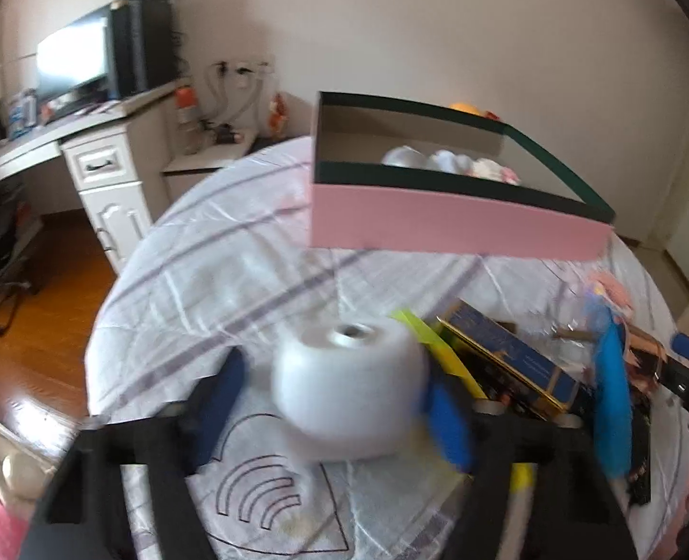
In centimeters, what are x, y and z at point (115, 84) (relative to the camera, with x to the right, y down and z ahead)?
(-76.7, -66.6, 59.6)

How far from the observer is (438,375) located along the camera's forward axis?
96 millimetres

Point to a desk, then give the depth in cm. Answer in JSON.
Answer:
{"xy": [95, 150], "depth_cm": 59.2}

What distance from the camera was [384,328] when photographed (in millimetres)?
97

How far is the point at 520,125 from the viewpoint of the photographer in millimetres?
1176

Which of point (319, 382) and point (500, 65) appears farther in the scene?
point (500, 65)

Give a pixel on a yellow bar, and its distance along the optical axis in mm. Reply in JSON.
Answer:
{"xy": [431, 342], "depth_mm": 123}

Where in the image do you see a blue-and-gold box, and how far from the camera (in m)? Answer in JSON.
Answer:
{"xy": [511, 360], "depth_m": 0.111}

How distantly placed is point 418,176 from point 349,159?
5.62 inches

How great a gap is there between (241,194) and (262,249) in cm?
7.5

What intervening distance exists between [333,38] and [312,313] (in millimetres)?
1229

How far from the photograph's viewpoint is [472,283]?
0.582ft

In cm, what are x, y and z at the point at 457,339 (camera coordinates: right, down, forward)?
(5.2, 2.7, 12.6)

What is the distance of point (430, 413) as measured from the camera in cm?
9.5

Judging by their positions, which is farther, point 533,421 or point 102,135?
point 102,135

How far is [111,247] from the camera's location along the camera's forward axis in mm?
870

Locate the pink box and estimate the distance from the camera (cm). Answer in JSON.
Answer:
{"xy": [453, 222], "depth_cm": 18.0}

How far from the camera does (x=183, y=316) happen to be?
0.14 metres

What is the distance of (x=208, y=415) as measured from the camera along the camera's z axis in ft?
0.23

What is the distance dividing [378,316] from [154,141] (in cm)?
101.6

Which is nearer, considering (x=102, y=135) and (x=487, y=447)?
(x=487, y=447)
